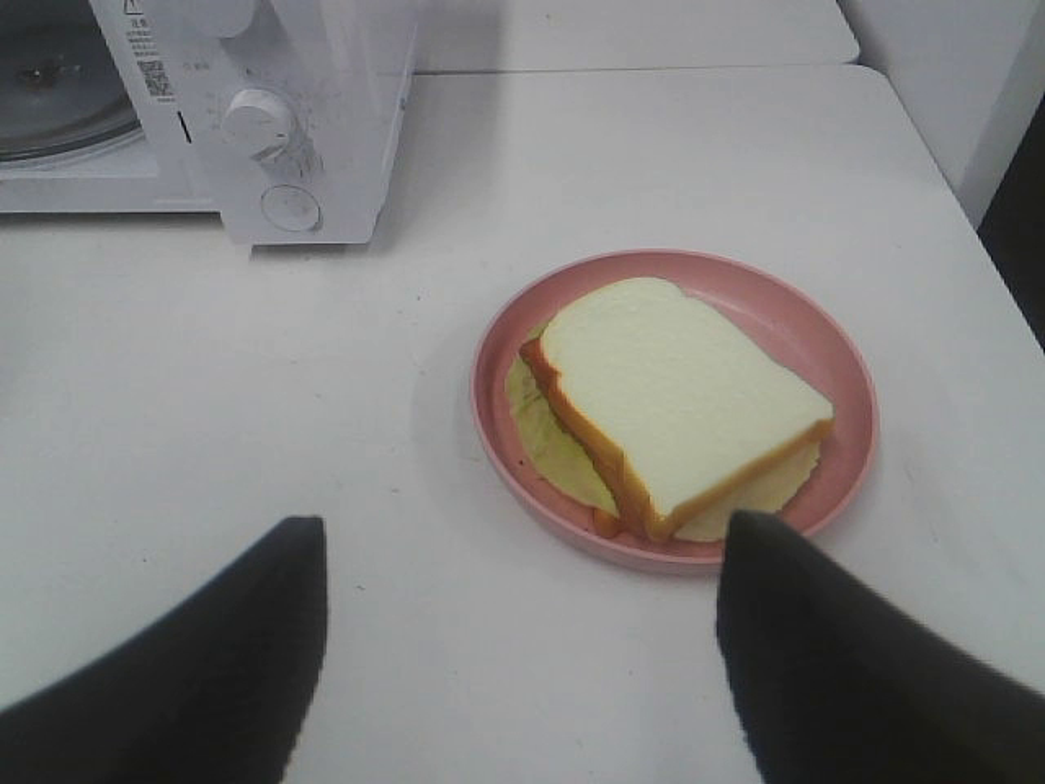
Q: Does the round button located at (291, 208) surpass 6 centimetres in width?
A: no
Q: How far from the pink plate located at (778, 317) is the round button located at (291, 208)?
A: The distance from the round button located at (291, 208) to the pink plate located at (778, 317) is 30.3 centimetres.
